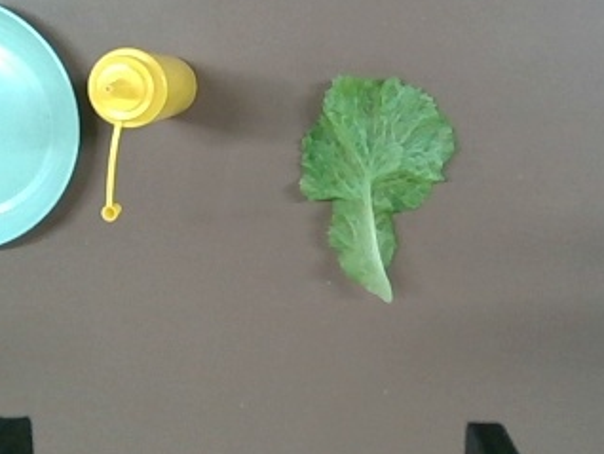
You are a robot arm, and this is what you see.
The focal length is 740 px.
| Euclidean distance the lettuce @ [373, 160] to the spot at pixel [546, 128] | 14.2 cm |
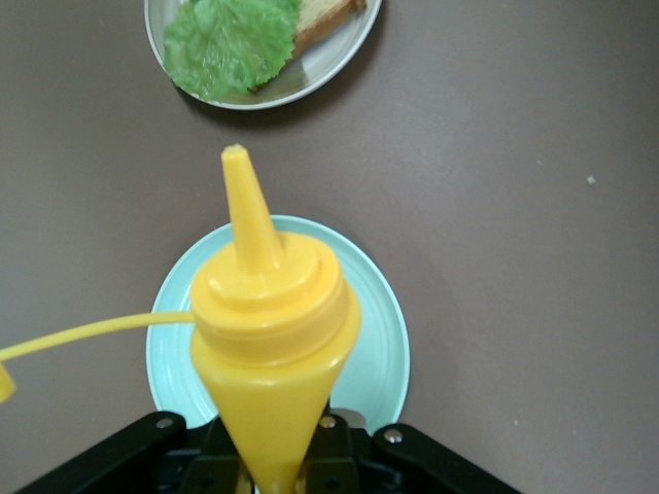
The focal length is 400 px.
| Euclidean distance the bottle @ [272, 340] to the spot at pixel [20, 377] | 39.7 cm |
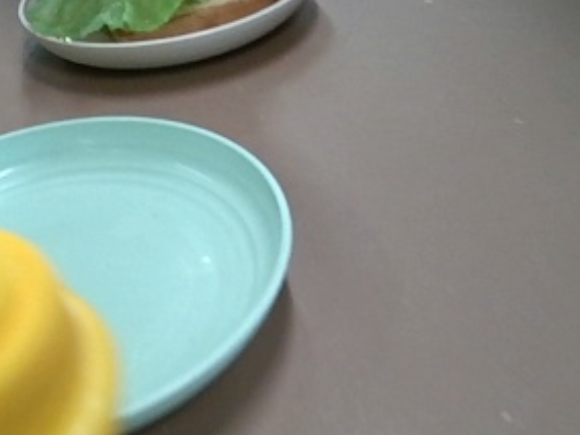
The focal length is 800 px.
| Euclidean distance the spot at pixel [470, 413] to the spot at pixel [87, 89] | 30.4 cm |
